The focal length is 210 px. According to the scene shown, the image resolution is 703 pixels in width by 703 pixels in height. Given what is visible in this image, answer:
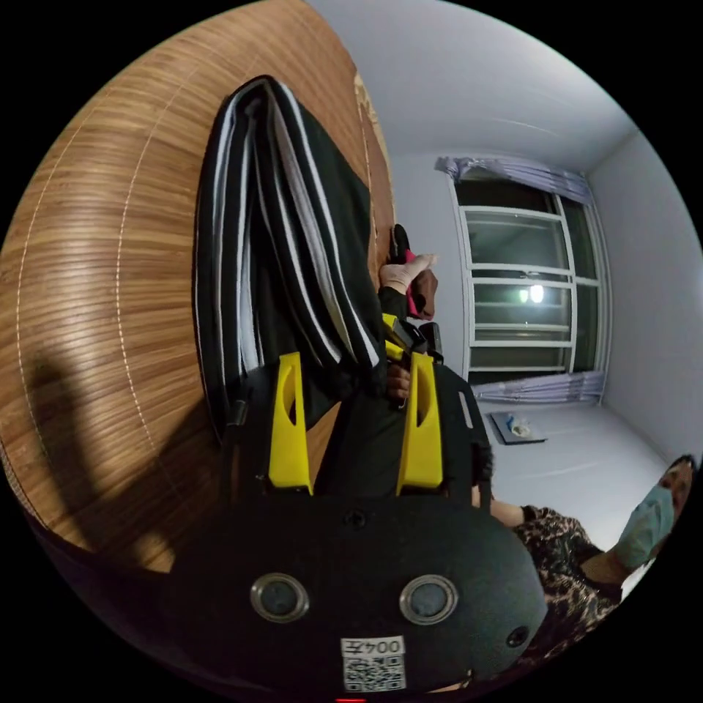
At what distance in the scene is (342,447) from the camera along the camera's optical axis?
0.378 metres

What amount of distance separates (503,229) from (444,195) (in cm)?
88.5

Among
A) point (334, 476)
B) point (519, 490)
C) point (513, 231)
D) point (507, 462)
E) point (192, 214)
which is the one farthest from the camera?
point (513, 231)

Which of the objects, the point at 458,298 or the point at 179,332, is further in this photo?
the point at 458,298

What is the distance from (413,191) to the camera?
200.9 cm

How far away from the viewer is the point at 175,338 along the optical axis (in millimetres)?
118

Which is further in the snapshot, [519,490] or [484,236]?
[484,236]

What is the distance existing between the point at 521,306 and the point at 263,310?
3.034m

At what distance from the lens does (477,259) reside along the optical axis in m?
2.111

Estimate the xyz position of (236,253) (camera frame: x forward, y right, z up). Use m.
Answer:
(0.135, -0.092, 0.083)

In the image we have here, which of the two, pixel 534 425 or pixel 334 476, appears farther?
pixel 534 425

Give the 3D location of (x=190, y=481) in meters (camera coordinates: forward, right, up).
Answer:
(0.119, -0.135, -0.101)

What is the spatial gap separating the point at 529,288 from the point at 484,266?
2.269ft

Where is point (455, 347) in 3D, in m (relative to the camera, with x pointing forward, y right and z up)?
(2.378, 1.271, 0.142)

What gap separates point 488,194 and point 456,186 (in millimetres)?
444

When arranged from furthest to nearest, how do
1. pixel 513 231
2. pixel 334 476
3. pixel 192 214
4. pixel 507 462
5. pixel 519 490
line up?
pixel 513 231
pixel 507 462
pixel 519 490
pixel 334 476
pixel 192 214

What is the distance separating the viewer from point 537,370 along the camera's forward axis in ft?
7.080

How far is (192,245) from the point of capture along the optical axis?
12.0cm

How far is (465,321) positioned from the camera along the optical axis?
2.274 m

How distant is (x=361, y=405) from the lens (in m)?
0.445

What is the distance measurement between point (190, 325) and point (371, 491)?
0.360 m

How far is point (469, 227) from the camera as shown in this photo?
204.9cm

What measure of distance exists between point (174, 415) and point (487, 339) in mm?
2883
